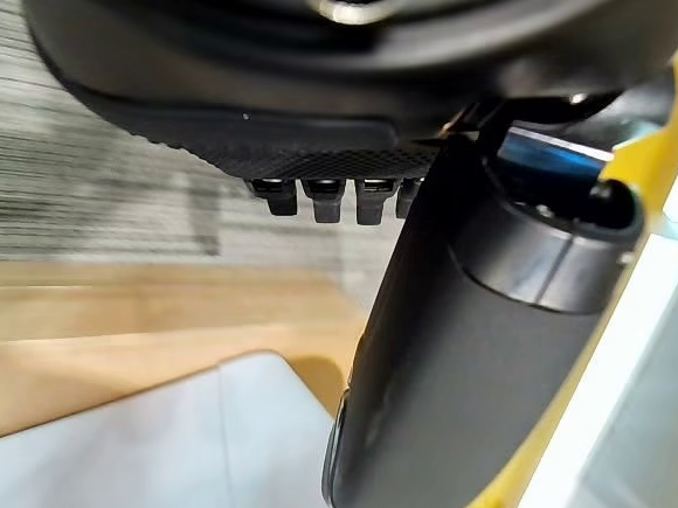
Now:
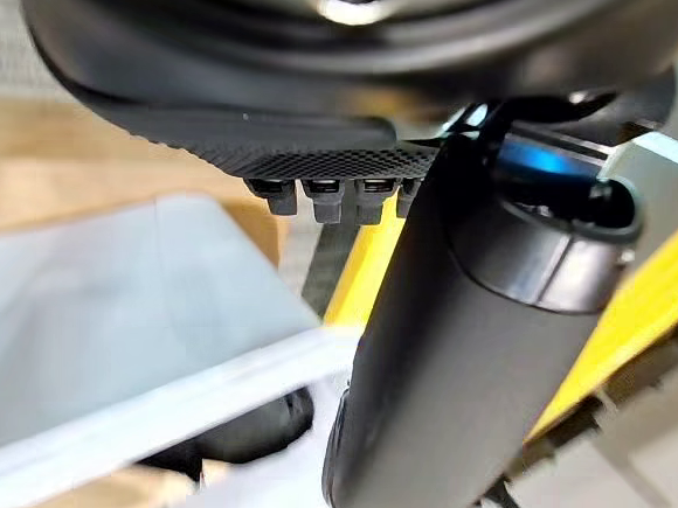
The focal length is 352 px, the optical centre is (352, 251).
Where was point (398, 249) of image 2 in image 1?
on the gripper
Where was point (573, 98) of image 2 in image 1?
on the gripper
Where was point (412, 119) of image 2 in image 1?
on the gripper
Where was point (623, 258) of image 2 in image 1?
on the gripper
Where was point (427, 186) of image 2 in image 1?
on the gripper
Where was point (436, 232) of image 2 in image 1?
on the gripper
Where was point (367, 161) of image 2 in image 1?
on the gripper
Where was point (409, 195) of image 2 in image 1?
on the gripper
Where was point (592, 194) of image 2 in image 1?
on the gripper
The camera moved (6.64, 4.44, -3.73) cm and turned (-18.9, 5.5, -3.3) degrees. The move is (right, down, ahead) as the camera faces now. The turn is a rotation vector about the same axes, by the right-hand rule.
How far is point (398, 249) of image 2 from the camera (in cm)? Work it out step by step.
Match in image 1: it moves with the camera, so can't triangulate
Depth ≈ 6.7 cm
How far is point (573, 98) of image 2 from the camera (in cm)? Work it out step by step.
Match in image 1: it moves with the camera, so can't triangulate
Depth ≈ 4.9 cm
